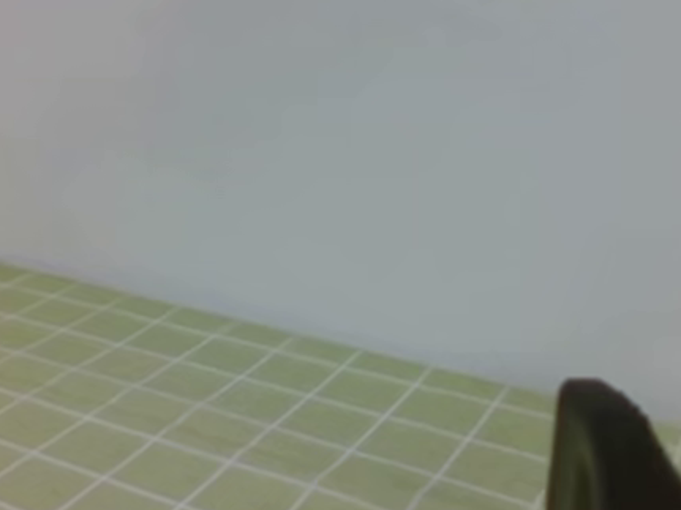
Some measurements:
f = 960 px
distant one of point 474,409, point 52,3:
point 52,3
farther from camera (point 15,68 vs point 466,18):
point 15,68
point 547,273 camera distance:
0.53 metres
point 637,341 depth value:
0.52 metres
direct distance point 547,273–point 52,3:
0.37 metres
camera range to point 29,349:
0.59 metres
